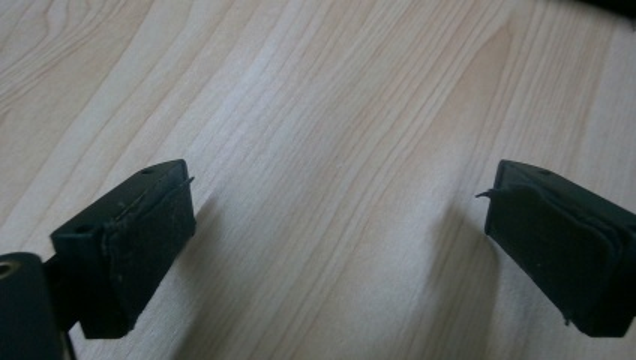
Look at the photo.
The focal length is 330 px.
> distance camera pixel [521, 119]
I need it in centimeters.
About 11.5 cm.
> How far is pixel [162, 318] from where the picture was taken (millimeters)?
88 mm or so.
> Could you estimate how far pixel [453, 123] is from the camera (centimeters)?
I'd estimate 11.4 cm.
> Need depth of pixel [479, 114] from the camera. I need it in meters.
About 0.116 m.
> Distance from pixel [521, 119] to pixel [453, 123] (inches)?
Straight line: 1.0 in.
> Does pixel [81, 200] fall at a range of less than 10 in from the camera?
yes
